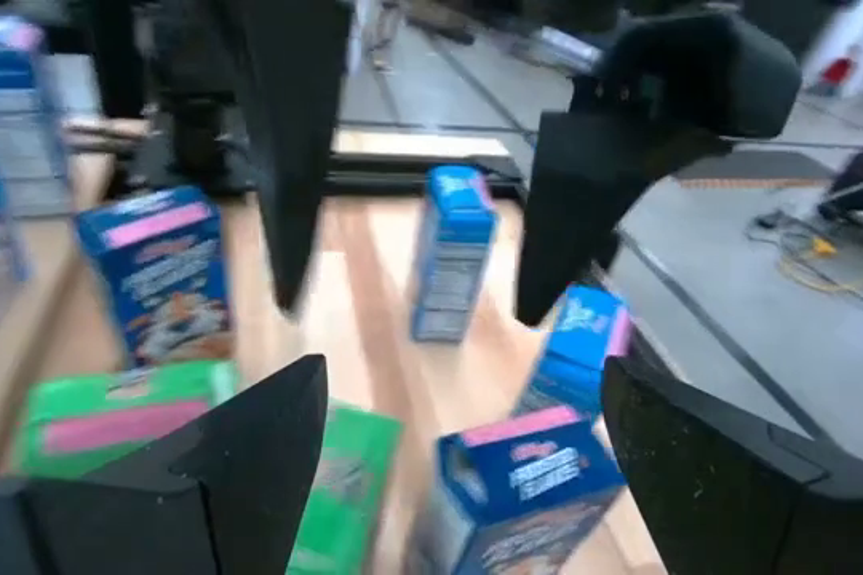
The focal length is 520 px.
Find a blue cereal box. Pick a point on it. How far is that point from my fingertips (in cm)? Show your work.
Where the fingertips would meet: pixel (468, 377), depth ≈ 10.9 cm
Blue cereal box: pixel (151, 233), depth ≈ 28.7 cm
Ahead = object depth − fingertip depth = 28.7 − 10.9 = 17.8 cm
Right of the fingertips ≈ -16.0 cm
Down from the fingertips ≈ -5.0 cm
Distance = √(ahead² + right² + down²) = √(17.8² + (-16.0)² + (-5.0)²) = 24.5 cm
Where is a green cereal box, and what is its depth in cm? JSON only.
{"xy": [360, 433], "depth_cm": 20.6}
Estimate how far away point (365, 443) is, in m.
0.20
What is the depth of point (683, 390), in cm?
8.5
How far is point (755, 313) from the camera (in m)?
2.12
